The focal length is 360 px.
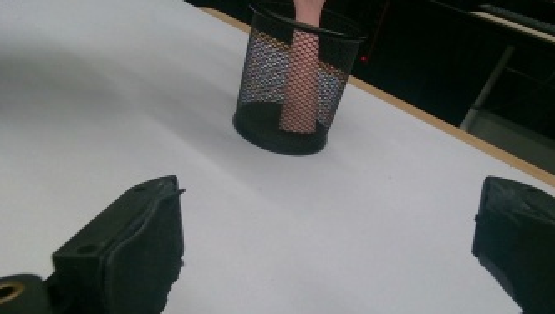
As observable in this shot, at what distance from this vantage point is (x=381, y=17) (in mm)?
1766

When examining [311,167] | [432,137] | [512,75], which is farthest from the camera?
[512,75]

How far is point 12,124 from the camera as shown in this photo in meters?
0.242

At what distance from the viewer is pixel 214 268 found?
0.181 metres

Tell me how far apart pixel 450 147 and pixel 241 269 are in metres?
0.292

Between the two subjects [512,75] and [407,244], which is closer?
[407,244]

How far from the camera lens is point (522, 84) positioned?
1481 mm

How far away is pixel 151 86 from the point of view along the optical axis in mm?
336

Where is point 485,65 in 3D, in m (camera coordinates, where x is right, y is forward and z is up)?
(0.874, 1.487, 0.382)

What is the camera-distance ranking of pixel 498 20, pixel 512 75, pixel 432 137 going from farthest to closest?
pixel 512 75 → pixel 498 20 → pixel 432 137

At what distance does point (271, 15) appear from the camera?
0.245 meters

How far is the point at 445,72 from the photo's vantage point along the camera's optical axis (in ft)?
5.299

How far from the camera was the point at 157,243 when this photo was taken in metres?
0.078

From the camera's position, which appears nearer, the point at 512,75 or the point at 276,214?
the point at 276,214

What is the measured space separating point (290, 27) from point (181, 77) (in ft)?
0.530

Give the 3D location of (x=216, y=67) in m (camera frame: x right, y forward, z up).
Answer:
(-0.067, 0.412, 0.099)

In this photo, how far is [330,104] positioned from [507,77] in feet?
5.151

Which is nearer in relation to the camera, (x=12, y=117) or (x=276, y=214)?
(x=276, y=214)

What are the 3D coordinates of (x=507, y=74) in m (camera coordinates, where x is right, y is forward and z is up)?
(0.978, 1.500, 0.352)

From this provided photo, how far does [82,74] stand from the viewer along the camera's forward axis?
0.323 meters

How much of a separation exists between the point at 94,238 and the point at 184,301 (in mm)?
110

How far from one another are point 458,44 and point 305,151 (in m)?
1.555

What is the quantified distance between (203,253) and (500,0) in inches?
63.87
